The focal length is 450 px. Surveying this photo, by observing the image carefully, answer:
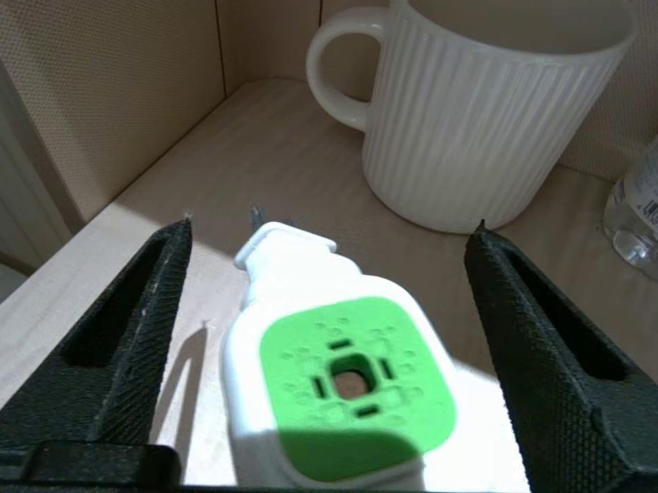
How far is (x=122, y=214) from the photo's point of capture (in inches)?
8.24

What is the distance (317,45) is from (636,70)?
0.150 metres

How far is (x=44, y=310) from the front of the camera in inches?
6.82

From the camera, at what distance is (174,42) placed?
22.0 cm

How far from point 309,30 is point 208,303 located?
0.183 metres

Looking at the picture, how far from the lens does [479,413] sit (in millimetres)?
169

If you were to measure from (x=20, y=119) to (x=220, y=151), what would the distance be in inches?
3.92

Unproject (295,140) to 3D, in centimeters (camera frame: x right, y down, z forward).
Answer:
(-2.0, -6.1, 25.5)

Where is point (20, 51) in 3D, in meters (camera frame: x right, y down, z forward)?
(-0.109, -0.069, 0.149)

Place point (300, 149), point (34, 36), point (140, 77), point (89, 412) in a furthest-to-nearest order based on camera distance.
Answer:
point (300, 149) > point (140, 77) > point (34, 36) > point (89, 412)

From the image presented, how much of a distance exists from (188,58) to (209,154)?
0.052 meters

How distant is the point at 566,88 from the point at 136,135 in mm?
189

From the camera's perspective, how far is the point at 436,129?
0.185 m

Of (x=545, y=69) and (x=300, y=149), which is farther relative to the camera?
(x=300, y=149)

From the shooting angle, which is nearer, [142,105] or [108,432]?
[108,432]

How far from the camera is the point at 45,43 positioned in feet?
0.511

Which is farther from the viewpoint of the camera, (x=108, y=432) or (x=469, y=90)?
(x=469, y=90)

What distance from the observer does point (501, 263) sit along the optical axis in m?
0.098

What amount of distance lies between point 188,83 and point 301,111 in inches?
2.72

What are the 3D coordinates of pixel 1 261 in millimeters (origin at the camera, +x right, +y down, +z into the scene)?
(-812, 36, 1034)

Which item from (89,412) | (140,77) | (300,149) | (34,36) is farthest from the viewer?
(300,149)

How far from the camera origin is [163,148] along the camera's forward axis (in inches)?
9.48

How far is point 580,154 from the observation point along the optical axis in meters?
0.255
